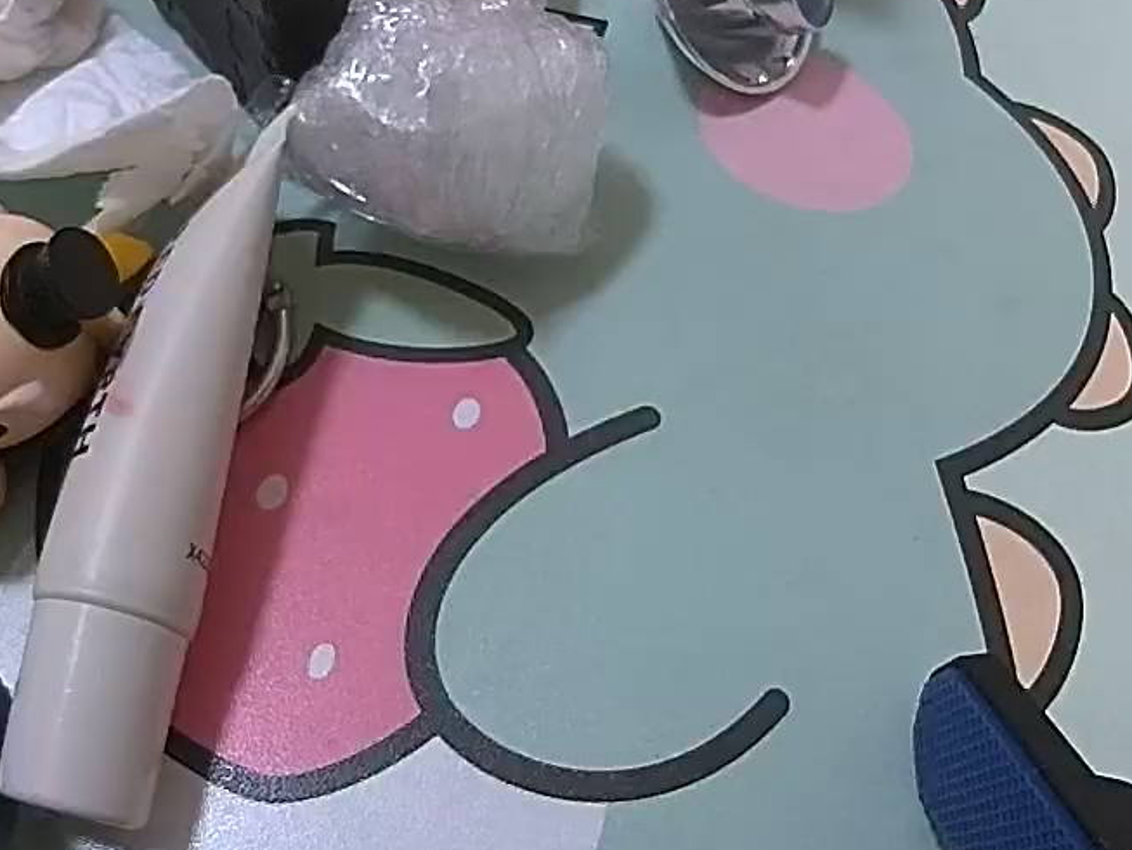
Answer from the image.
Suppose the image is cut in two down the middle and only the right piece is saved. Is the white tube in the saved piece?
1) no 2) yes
1
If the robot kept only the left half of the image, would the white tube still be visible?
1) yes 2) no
1
